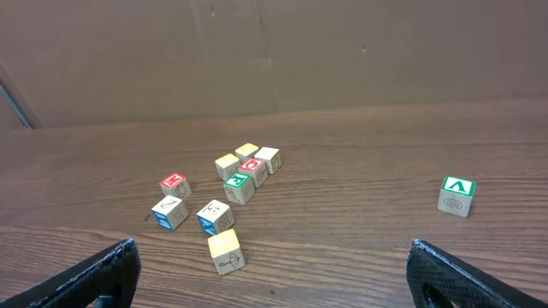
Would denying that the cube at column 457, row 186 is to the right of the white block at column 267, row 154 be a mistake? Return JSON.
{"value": "yes"}
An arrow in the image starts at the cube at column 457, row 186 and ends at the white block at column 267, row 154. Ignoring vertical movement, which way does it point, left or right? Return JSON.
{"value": "left"}
